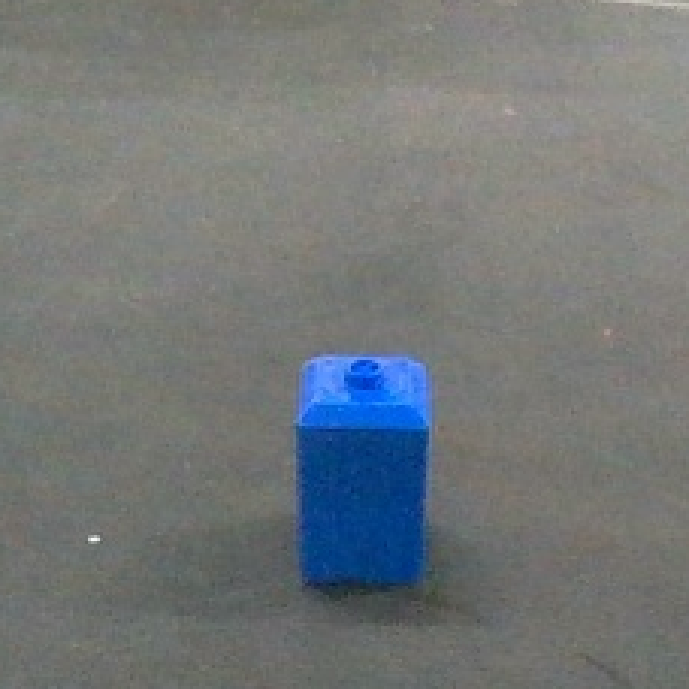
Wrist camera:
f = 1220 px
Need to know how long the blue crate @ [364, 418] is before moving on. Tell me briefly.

That's around 3.3 in.

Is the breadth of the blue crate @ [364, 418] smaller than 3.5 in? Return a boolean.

True

